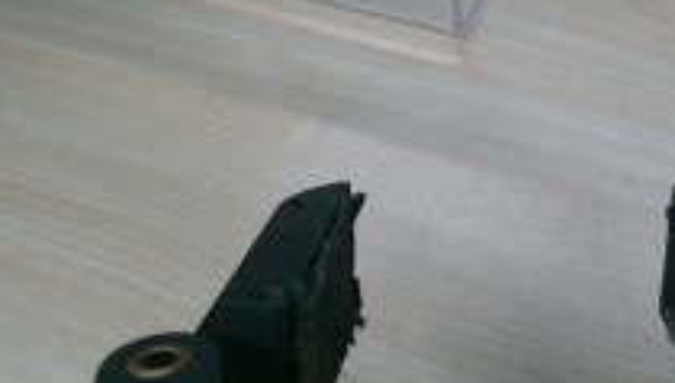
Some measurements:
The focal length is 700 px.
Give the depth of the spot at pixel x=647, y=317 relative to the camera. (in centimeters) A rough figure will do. 13
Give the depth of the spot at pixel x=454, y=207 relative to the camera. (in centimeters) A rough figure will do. 15
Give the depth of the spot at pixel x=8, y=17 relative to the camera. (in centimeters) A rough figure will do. 22
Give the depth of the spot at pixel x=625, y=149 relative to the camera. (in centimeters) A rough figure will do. 14
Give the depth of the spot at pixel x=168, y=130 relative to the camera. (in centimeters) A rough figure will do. 18
